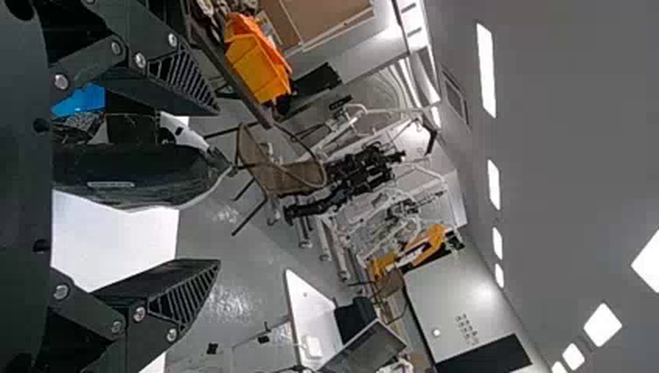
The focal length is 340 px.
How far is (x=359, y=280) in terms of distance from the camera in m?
5.177

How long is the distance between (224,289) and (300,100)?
3901 mm

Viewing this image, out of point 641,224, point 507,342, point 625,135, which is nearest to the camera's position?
point 625,135

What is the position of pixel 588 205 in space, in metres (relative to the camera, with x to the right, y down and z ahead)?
(2.465, 0.205, 3.253)

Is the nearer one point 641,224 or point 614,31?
point 614,31

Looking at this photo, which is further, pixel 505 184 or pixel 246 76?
pixel 505 184

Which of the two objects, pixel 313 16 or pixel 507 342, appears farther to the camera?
pixel 507 342

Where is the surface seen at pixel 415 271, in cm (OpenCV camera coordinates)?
(197.4, 210.9, 822.8)

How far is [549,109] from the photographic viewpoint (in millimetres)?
3158

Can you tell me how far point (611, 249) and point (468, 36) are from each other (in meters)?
2.795

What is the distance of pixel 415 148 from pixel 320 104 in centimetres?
163.5

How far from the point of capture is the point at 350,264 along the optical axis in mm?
5153

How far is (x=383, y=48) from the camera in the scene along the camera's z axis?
561.7 cm

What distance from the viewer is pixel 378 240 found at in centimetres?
548.8

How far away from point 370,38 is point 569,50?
367.2 centimetres

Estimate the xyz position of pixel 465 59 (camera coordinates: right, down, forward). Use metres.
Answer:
(1.750, -1.677, 4.500)

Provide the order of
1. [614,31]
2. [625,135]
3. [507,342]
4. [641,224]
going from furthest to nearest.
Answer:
1. [507,342]
2. [641,224]
3. [625,135]
4. [614,31]

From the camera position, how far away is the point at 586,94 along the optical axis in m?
2.586

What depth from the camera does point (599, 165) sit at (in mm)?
2828

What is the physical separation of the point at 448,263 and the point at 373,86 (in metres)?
4.779

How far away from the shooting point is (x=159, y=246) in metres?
0.530

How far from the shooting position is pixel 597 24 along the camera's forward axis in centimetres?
221.3

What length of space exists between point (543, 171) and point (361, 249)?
3.049 meters
